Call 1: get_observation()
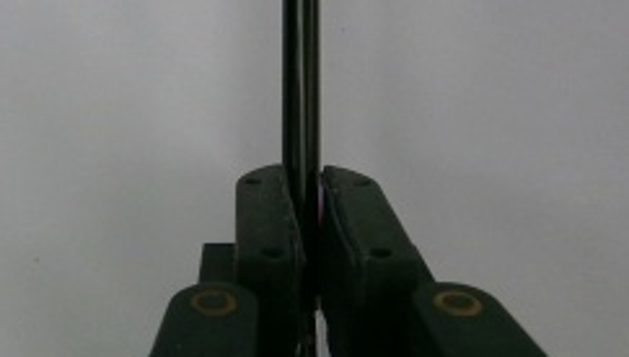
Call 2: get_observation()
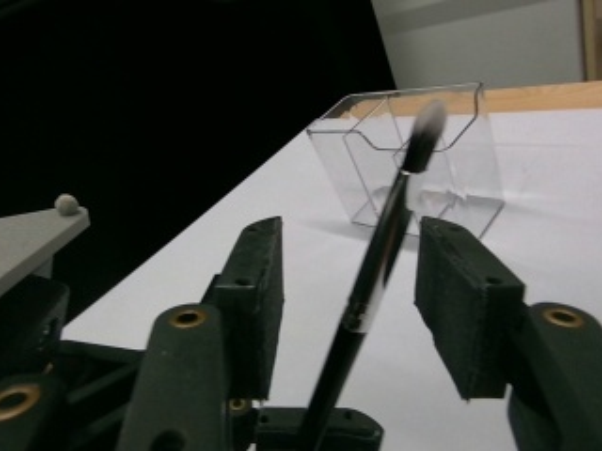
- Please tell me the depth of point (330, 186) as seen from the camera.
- Approximately 18.0 in.
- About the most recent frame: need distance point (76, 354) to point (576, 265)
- Approximately 10.6 in.
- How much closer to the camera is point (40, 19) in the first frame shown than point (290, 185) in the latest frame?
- 14.4 in.
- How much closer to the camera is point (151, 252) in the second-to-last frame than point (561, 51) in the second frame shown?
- 43.5 in.
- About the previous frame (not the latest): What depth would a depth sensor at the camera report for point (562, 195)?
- Approximately 5.5 in.
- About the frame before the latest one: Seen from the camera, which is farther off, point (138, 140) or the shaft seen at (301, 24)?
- Point (138, 140).
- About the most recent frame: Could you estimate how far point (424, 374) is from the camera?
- Approximately 9.3 in.
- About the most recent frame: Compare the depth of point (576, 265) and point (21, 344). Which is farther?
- Point (576, 265).
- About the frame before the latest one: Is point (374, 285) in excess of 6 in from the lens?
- No.
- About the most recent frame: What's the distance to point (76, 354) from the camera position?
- Approximately 5.5 in.
